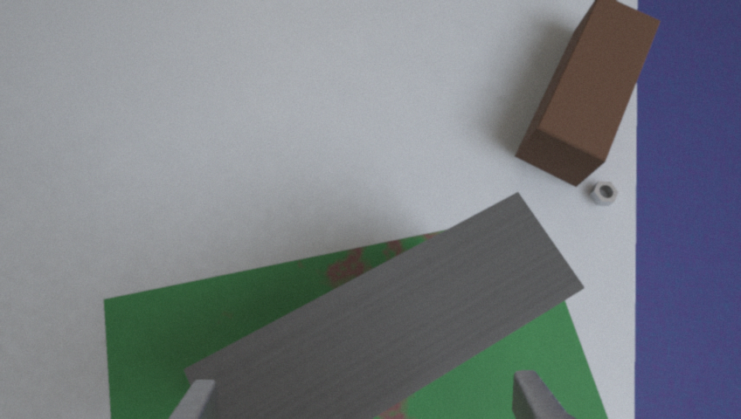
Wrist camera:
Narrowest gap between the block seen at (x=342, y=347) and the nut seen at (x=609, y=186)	11.3 centimetres
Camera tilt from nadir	22°
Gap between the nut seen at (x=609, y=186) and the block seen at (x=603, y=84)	1.1 centimetres
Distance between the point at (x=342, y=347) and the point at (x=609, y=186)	25.7 centimetres
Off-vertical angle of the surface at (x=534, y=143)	0°
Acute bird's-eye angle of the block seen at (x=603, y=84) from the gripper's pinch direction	60°
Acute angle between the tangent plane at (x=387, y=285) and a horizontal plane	0°
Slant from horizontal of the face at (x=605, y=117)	0°
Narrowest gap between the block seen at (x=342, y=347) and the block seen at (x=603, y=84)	9.3 centimetres
